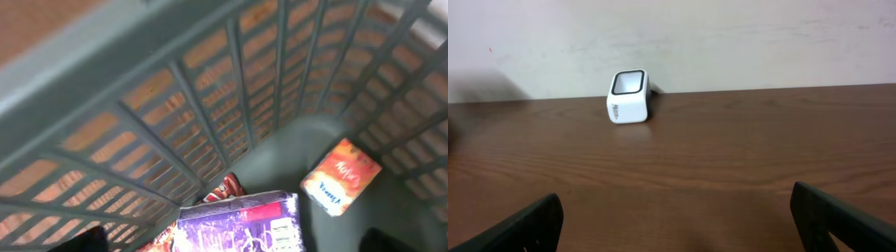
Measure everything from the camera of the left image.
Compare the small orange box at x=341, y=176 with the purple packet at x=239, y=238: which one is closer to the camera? The purple packet, it seems.
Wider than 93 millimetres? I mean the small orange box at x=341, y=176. no
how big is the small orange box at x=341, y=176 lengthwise Looks like 8.0 centimetres.
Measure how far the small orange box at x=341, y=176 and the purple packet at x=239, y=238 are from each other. approx 13.9 centimetres
